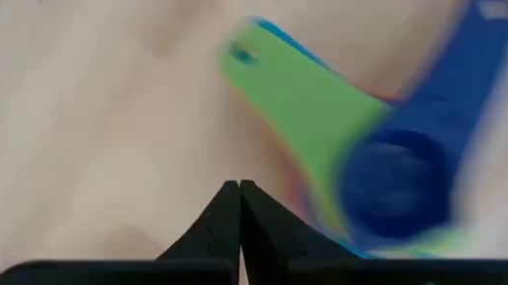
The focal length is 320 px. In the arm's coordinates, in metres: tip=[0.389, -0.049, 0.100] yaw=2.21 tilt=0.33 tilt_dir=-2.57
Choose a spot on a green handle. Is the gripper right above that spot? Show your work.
Green handle: at (298, 98)
Where the gripper would land: (222, 160)
Offset right in the picture ≈ 0.031 m
Offset up in the picture ≈ 0.035 m
Picture right, in the arm's axes = (cos(yaw), sin(yaw)) = (cos(2.21), sin(2.21)) = (-0.597, 0.803)
Picture up, in the arm's axes = (-sin(yaw), cos(yaw)) = (-0.803, -0.597)
Move = offset right × picture right + offset up × picture up = 0.031 × (-0.597, 0.803) + 0.035 × (-0.803, -0.597) = (-0.047, 0.004) m
Goal = tip + move = (0.389, -0.049) + (-0.047, 0.004) = (0.342, -0.045) m
Length of the move = √((-0.047)² + 0.004²) = 0.047 m
Lined up (within 0.02 m)? 0.047 ≥ 0.02, so no
